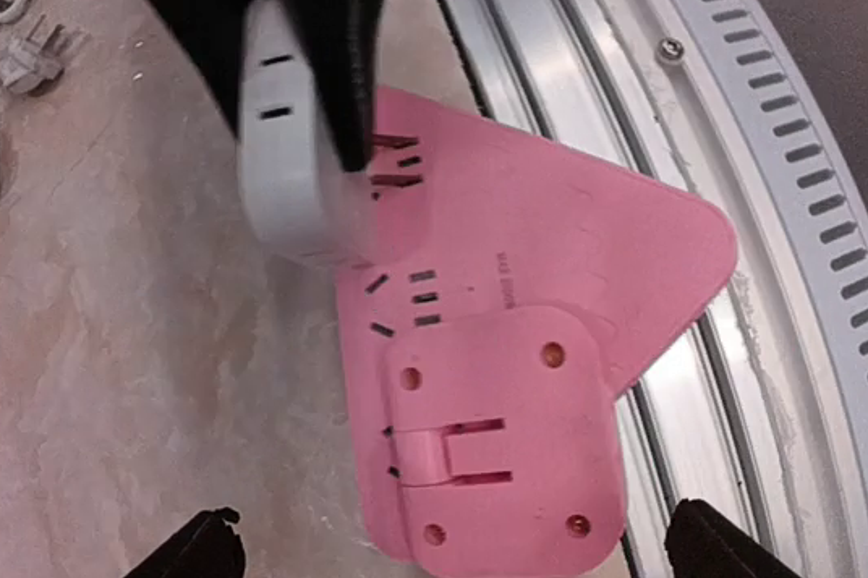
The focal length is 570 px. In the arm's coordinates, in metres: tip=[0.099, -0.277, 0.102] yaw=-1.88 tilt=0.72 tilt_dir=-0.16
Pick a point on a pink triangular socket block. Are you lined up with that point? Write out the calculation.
Pink triangular socket block: pixel (551, 269)
Where the gripper would land, going straight down: (470, 507)
Gap right in the picture ≈ 0.022 m
Gap up in the picture ≈ 0.059 m
Picture right, in the arm's axes = (cos(yaw), sin(yaw)) = (cos(-1.88), sin(-1.88)) = (-0.304, -0.953)
Picture up, in the arm's axes = (-sin(yaw), cos(yaw)) = (0.953, -0.304)
Move = gap right * picture right + gap up * picture up = 0.022 * (-0.304, -0.953) + 0.059 * (0.953, -0.304) = (0.050, -0.039) m
Target = tip + move = (0.099, -0.277) + (0.050, -0.039) = (0.149, -0.316) m
Length of the move = sqrt(0.050^2 + (-0.039)^2) = 0.063 m
Lined up (within 0.02 m)? 0.063 >= 0.02, so no
